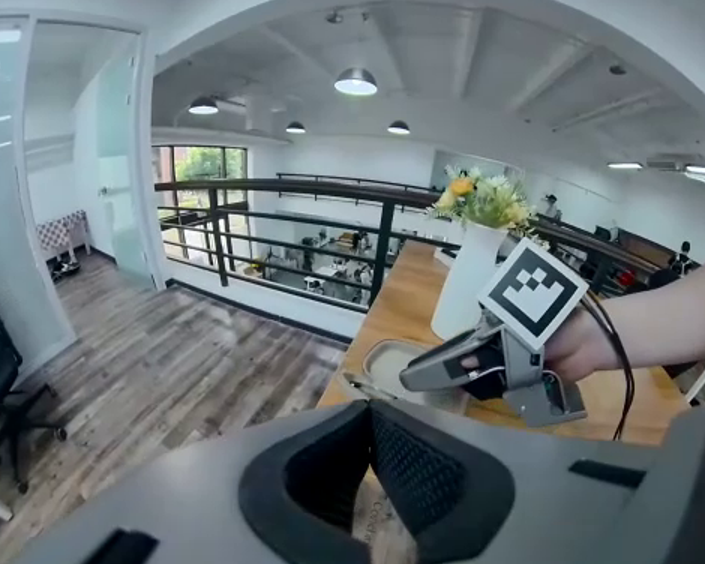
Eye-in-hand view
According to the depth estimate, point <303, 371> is 1.3 m from the camera.
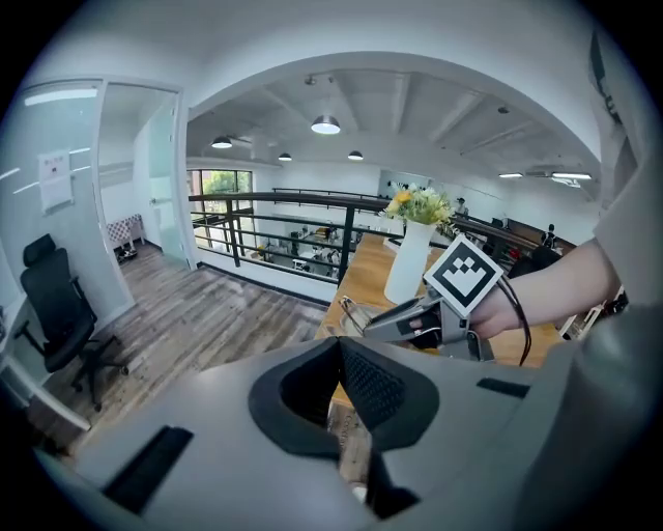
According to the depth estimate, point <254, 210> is 6.8 m from the camera.
